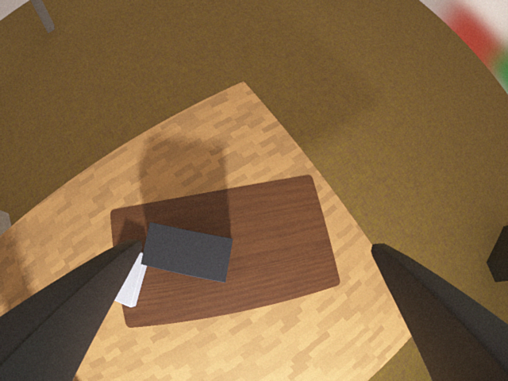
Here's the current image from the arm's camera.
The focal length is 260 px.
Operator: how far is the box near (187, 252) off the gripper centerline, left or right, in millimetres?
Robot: left: 108 mm
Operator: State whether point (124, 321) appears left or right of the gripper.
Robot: left
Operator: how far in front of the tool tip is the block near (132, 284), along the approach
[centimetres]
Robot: around 24.3 cm
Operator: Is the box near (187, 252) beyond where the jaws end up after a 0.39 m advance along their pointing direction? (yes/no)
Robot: no
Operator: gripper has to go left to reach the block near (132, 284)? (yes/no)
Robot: yes
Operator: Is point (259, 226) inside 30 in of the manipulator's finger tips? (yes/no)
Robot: yes
